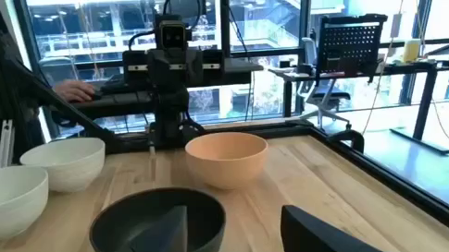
The gripper lines up with the black bowl at (130, 215) by moving to the left.
With respect to the black bowl at (130, 215), the peach-orange bowl at (227, 170) is positioned to the right in the frame.
Vertical direction in the photo, the black bowl at (130, 215) to the peach-orange bowl at (227, 170): up.
